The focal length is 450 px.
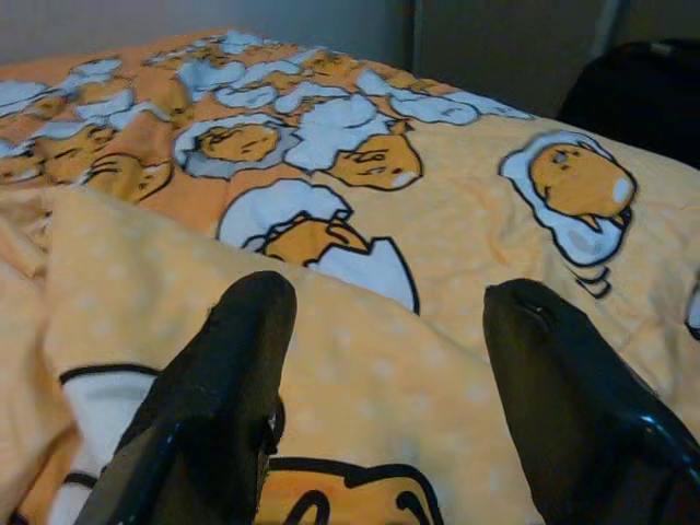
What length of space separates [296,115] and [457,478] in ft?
1.893

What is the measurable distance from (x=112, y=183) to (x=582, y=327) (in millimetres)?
550

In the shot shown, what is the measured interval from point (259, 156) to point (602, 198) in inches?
15.94

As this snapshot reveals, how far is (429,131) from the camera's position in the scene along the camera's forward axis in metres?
0.592

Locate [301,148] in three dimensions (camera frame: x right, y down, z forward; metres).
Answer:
(-0.070, -0.151, 0.582)

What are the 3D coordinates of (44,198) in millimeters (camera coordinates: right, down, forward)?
(-255, -53, 360)

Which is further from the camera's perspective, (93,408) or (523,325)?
(93,408)

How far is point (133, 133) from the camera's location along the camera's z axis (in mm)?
612

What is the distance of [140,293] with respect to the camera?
0.270 m

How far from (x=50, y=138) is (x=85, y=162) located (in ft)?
0.441

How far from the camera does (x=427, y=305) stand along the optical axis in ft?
1.175

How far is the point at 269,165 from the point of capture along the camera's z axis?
549 millimetres

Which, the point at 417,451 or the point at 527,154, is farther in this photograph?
the point at 527,154

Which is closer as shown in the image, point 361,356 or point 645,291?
point 361,356

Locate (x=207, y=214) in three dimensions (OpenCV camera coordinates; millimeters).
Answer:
(-157, -51, 470)

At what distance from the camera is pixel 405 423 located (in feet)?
0.763

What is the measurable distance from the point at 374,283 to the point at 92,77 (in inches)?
33.36

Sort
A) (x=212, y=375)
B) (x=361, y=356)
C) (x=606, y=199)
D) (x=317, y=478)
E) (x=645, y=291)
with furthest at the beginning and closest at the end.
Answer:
(x=606, y=199) > (x=645, y=291) > (x=361, y=356) > (x=317, y=478) > (x=212, y=375)

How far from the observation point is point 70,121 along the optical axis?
697 millimetres

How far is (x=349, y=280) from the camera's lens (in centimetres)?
38.1

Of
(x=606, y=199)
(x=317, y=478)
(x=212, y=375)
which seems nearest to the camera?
(x=212, y=375)

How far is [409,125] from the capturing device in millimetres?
612
